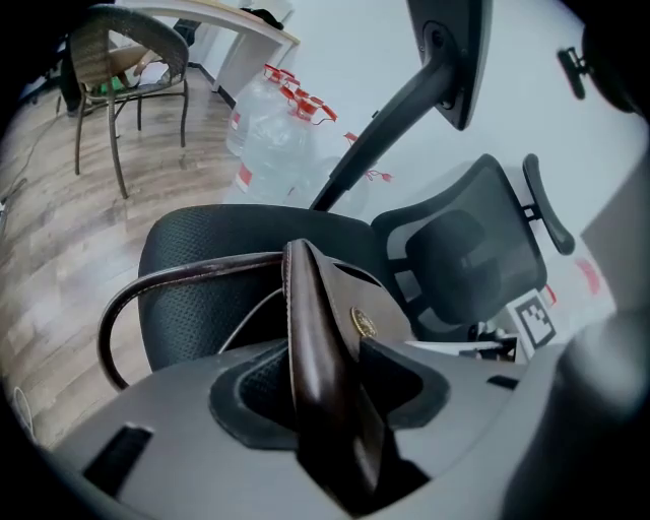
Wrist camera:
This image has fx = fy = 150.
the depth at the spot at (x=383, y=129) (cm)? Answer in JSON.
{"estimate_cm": 14.4}
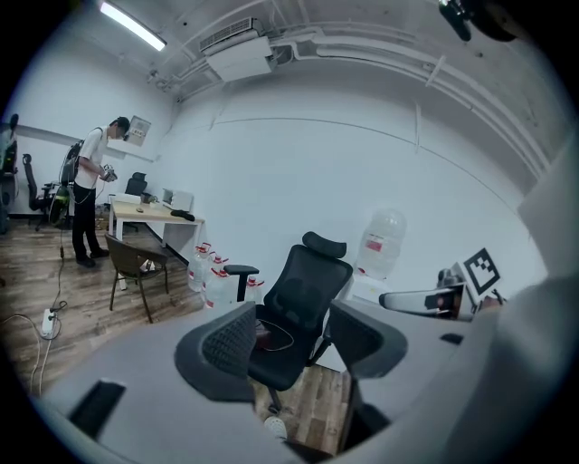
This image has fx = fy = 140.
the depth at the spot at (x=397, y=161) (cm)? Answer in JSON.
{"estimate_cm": 93.8}
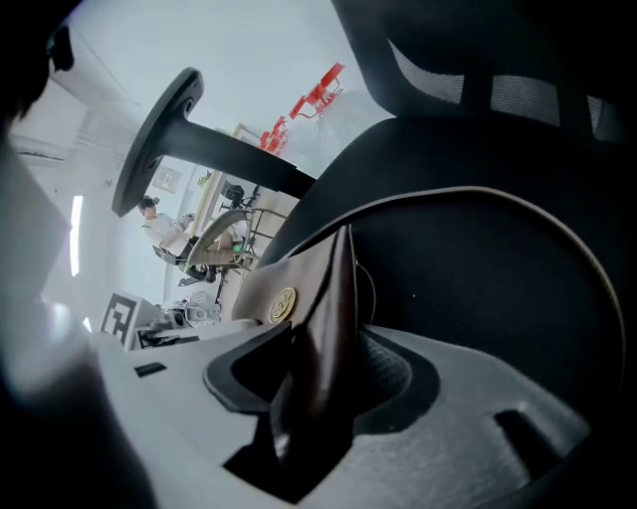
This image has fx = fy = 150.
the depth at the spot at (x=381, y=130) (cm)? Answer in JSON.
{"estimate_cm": 19.5}
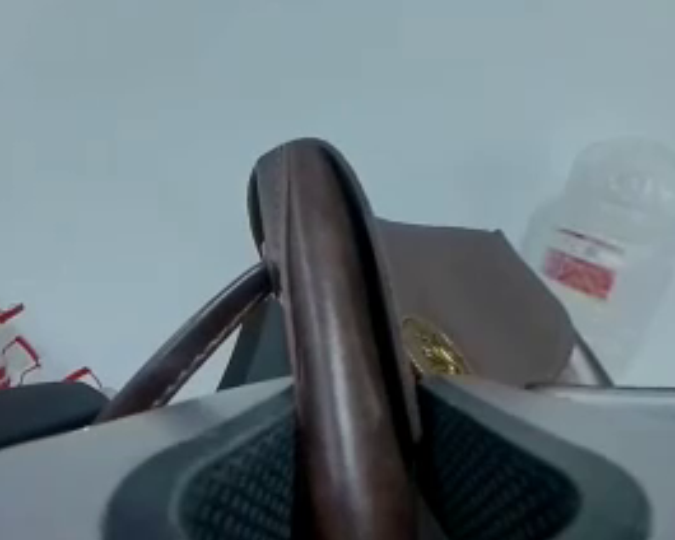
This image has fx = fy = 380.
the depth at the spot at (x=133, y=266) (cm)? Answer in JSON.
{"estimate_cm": 90.4}
